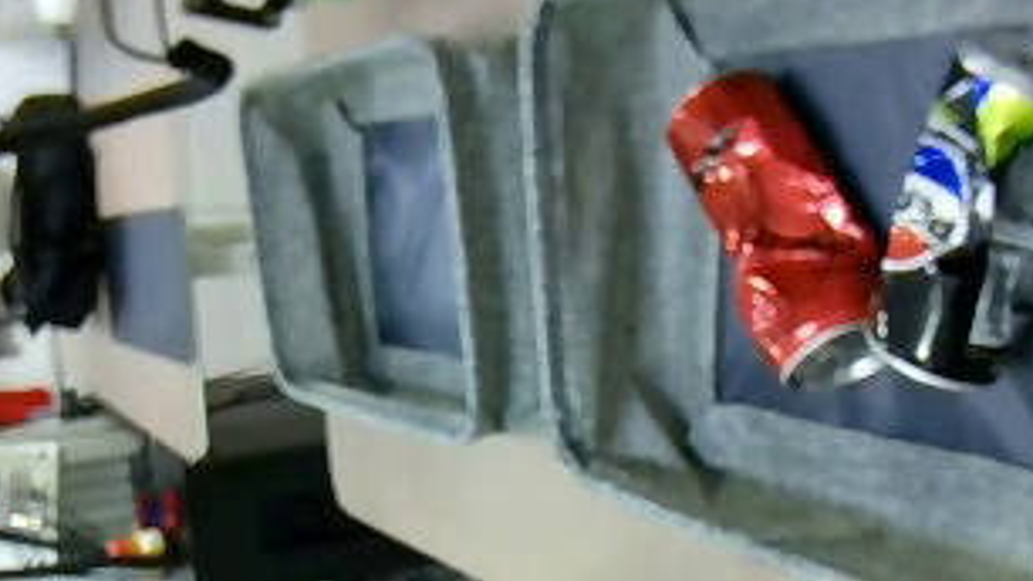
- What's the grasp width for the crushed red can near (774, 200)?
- around 5.0 centimeters
